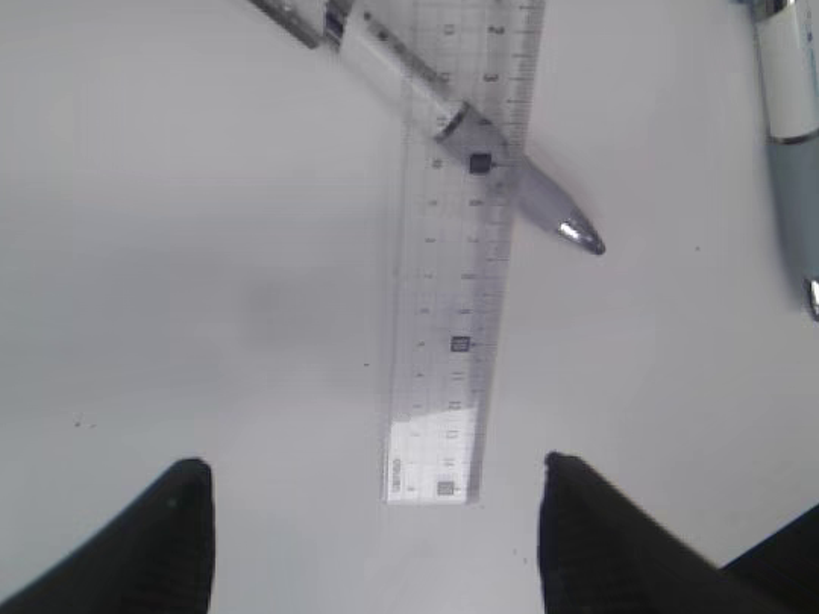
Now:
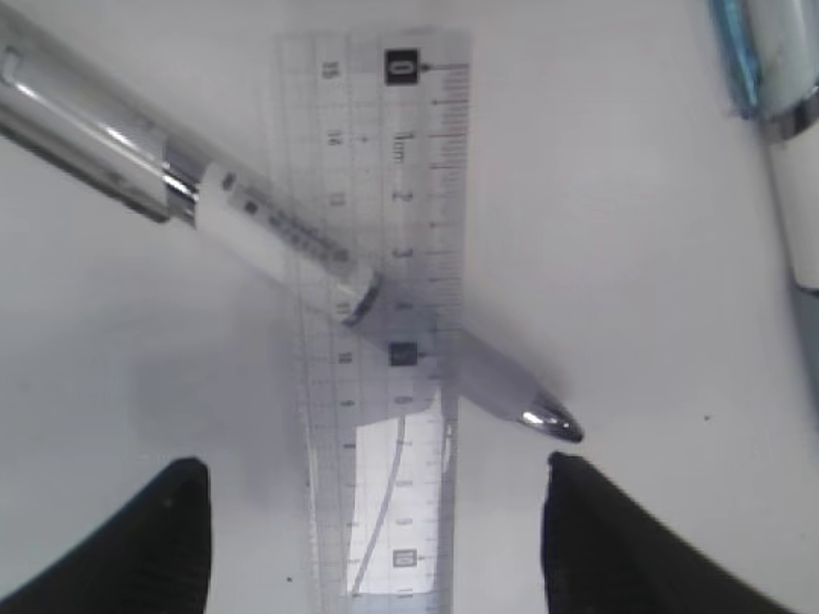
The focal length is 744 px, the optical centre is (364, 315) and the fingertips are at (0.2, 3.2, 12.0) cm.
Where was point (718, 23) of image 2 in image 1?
out of view
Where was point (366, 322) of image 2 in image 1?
[455, 135]
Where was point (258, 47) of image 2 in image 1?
out of view
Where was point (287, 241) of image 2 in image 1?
[405, 64]
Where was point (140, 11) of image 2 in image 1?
out of view
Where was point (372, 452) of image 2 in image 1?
[446, 247]
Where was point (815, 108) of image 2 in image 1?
out of view
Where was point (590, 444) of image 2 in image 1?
[608, 260]
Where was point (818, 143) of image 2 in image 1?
[791, 19]
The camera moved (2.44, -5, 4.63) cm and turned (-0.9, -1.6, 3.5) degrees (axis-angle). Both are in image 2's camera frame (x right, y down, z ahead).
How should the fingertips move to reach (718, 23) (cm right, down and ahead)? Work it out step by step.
Match in image 1: out of view, so can't triangulate
Depth ~ 12.7 cm
Right of the camera = (x - centre x) * depth / focal length = (718 - 364) * 12.7 / 744 = 6.0 cm
Down from the camera = (y - centre y) * depth / focal length = (23 - 315) * 12.7 / 744 = -5.0 cm
From the fingertips = (right, down, depth) - fingertips = (6.0, -5.0, 12.7) - (0.2, 3.2, 12.0) = (5.8, -8.2, 0.7) cm
Between the fingers? no
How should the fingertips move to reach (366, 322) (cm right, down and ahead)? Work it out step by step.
Match in image 1: (455, 135)
Lens distortion: small
Corrected for the turn = (455, 135) rotated by (0.9, 1.6, -3.5) degrees = (465, 116)
Parallax in y = 116 - 322 = -206 px
Pixels from centre = 116 - 315 = -199 px
Depth = (focal length * move down - pixels from centre * move ahead) / parallax = (744 * (-5) - (-199) * 4.63) / (-206) = (-3720 - (-921.37)) / (-206) = -2798.63 / (-206) = 13.6 cm
Right of the camera = (x - centre x) * depth / focal length = (366 - 364) * 13.6 / 744 = 0.0 cm
Down from the camera = (y - centre y) * depth / focal length = (322 - 315) * 13.6 / 744 = 0.1 cm
From the fingertips = (right, down, depth) - fingertips = (0.0, 0.1, 13.6) - (0.2, 3.2, 12.0) = (-0.2, -3.1, 1.6) cm
Between the fingers? no
